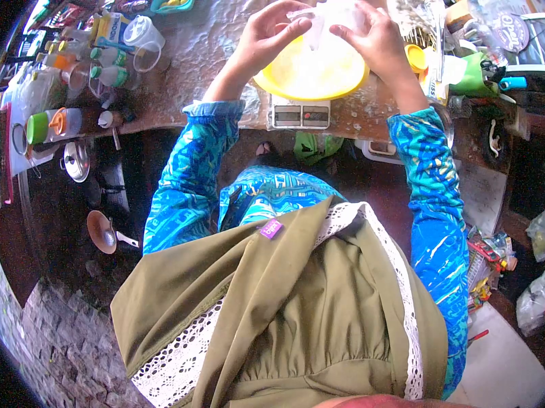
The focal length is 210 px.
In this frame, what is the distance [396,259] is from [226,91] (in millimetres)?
284

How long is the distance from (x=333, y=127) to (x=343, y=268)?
1.521 feet

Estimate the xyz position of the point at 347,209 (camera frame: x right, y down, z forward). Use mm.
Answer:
(90, 7, 242)

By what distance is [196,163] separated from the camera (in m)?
0.282

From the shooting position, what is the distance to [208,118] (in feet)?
0.819

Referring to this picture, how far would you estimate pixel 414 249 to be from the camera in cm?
25.3

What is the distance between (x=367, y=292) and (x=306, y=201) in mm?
187

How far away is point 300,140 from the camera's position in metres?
1.024

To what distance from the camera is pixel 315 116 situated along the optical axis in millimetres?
517

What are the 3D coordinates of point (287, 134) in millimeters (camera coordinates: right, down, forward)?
(81, -403, 1178)

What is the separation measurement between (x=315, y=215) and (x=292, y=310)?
0.100 metres

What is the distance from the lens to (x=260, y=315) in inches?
5.54

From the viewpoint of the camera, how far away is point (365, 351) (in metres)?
0.130

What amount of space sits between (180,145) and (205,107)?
0.224ft

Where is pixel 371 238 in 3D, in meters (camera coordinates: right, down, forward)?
(0.111, 0.040, 0.217)

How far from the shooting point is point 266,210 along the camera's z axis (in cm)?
27.9

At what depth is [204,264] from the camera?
180 mm
